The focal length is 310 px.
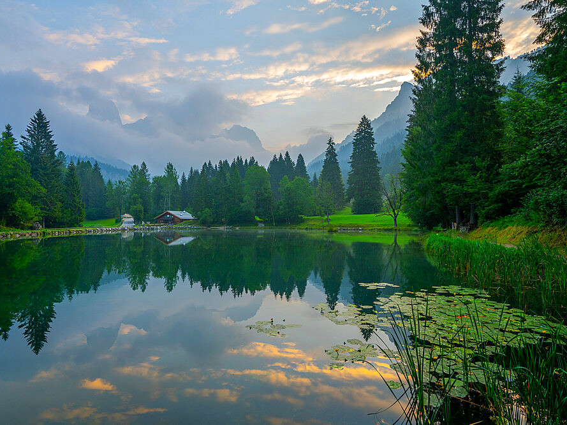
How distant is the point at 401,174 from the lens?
38.0 metres

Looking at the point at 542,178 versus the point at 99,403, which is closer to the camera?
the point at 99,403

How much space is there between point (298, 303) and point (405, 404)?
6.42 meters

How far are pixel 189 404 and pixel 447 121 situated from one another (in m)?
26.8

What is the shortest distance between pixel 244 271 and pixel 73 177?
224ft

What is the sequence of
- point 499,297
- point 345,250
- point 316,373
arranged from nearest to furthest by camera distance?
point 316,373 → point 499,297 → point 345,250

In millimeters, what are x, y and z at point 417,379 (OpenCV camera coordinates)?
(1635, 2046, 3853)

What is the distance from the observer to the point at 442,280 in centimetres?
1337

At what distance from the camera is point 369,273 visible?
1612 centimetres

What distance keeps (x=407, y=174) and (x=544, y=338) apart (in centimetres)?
3271

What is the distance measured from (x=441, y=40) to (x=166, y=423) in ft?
106

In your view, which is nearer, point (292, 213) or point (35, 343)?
point (35, 343)

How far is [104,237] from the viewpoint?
150 feet

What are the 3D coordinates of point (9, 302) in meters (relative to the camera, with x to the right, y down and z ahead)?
(-9.27, 3.04, 10.16)

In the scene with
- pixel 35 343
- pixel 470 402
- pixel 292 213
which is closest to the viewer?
pixel 470 402

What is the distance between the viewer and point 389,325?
785cm

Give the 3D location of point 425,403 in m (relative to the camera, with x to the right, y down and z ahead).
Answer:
(2.09, 2.83, 4.67)

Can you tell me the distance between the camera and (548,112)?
42.1ft

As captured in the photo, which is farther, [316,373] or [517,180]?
[517,180]

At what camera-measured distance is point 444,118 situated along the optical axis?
25.9m

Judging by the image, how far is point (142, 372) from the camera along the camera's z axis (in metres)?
5.88

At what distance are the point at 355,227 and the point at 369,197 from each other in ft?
64.8

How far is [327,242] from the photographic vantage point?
36.0 meters
